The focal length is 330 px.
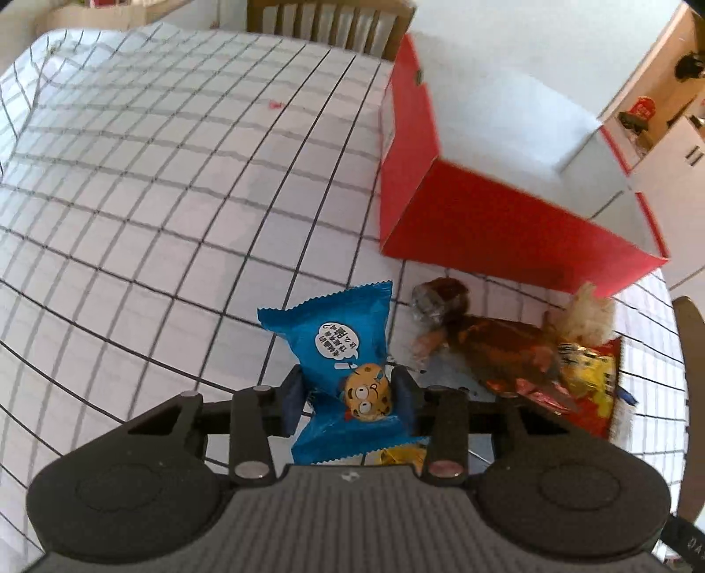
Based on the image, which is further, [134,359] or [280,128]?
[280,128]

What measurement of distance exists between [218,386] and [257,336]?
0.138ft

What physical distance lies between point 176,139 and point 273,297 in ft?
0.65

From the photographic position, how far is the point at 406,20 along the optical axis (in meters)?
0.66

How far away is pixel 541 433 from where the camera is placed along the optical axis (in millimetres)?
74

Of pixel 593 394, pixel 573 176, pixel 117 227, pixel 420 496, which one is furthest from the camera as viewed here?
pixel 573 176

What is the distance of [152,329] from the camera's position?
0.637 feet

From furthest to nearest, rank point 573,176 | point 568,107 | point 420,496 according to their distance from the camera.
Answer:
point 573,176
point 568,107
point 420,496

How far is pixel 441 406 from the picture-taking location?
0.09m

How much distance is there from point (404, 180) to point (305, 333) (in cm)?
13.1

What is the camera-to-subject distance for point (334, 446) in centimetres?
12.8

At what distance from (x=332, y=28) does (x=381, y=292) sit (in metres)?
0.91

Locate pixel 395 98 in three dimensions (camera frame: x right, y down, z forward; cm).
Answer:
(4.4, -18.3, 26.8)

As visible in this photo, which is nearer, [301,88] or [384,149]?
[384,149]

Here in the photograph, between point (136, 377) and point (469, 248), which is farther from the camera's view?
point (469, 248)

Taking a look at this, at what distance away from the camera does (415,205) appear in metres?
0.19

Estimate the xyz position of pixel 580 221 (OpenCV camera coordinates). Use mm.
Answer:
(154, -48, 176)

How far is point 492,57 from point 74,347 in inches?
48.68

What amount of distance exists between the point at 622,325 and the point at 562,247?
7.89 inches

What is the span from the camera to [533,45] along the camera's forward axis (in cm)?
71.3

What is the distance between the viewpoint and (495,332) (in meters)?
0.19

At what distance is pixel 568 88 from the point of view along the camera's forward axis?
0.80 meters

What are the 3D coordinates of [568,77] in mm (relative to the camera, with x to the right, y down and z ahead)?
(764, -751, 765)
